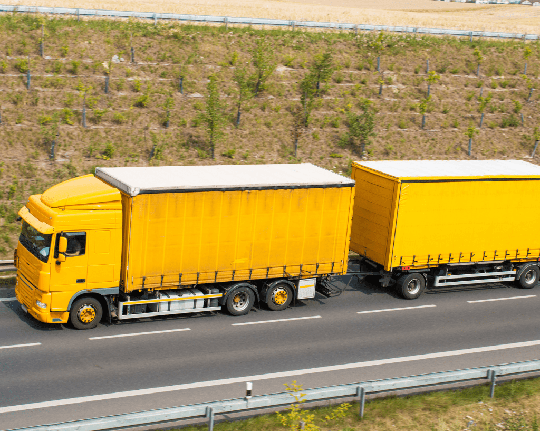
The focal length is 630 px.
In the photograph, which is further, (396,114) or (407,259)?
(396,114)

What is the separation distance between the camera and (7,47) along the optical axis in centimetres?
3062

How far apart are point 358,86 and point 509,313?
19.9m

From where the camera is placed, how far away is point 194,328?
50.5ft

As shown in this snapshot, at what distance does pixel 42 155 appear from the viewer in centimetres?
2577

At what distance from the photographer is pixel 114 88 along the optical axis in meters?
30.4

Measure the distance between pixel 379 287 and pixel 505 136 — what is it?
19.7 m

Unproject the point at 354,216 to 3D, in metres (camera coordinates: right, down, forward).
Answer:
(2.52, 0.02, 18.73)

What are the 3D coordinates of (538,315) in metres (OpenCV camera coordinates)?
(7.63, 2.85, 17.94)

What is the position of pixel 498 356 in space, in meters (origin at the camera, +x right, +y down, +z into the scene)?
(5.40, 3.34, 14.91)

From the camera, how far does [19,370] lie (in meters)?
12.6

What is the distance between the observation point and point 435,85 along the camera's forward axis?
37.3m

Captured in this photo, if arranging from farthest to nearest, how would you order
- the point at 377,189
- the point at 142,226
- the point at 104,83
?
the point at 104,83
the point at 377,189
the point at 142,226

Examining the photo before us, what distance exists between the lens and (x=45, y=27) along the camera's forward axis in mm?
32469

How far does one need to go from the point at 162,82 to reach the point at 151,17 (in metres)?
6.53

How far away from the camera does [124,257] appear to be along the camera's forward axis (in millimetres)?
14445

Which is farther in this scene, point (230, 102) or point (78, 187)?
point (230, 102)

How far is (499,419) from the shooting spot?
1141 cm

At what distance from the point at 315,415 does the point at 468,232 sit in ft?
31.5

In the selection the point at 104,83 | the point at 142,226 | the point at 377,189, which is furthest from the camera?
the point at 104,83

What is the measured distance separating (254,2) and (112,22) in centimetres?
2293

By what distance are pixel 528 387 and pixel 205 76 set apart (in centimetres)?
2444

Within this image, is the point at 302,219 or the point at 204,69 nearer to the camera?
the point at 302,219
